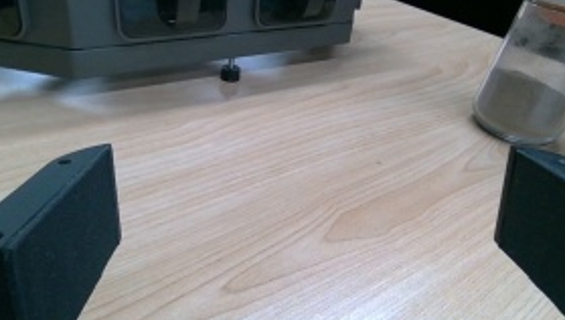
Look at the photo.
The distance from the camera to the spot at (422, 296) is 8 inches.
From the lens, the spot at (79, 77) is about 12 inches away.
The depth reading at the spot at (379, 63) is 19 inches.
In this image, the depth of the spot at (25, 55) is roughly 12 inches.
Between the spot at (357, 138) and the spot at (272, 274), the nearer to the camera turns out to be the spot at (272, 274).
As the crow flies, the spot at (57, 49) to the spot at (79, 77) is 1 inch.
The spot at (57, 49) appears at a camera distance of 12 inches.
